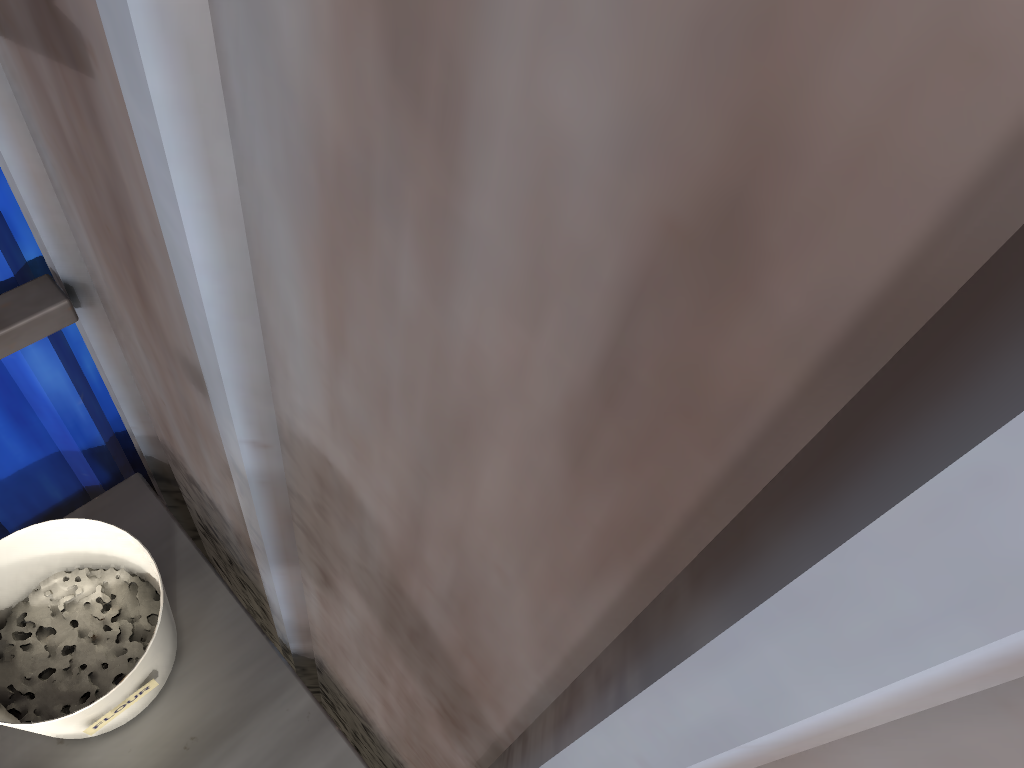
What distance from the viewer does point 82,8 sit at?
29.2 centimetres

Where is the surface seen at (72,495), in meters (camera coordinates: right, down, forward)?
(-0.462, 0.117, 0.845)

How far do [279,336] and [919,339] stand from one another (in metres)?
0.26

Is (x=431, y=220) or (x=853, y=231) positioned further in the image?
(x=431, y=220)

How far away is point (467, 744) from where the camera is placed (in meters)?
0.48

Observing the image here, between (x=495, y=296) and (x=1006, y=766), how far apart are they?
0.14 metres

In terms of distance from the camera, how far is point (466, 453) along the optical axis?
0.25 meters

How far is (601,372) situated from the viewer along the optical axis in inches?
6.88

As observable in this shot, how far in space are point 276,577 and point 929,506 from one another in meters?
0.56

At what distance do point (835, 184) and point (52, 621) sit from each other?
0.79m

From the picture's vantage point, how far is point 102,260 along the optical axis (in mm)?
513

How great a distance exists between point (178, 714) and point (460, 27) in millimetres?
732

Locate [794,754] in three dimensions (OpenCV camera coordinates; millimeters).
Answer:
(71, 93, 202)

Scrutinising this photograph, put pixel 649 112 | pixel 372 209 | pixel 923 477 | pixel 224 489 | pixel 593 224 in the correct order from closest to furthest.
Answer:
pixel 923 477, pixel 649 112, pixel 593 224, pixel 372 209, pixel 224 489

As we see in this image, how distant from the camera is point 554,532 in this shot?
236mm

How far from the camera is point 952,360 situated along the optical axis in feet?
0.34

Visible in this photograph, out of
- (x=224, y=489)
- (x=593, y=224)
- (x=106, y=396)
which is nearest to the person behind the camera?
(x=593, y=224)

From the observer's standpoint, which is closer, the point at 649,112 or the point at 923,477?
the point at 923,477

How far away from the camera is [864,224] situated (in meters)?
0.11

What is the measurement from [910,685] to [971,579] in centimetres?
3.6

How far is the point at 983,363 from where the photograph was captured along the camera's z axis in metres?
0.10

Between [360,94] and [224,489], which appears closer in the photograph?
[360,94]

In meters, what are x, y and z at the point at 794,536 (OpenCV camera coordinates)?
(0.049, 0.026, 0.140)
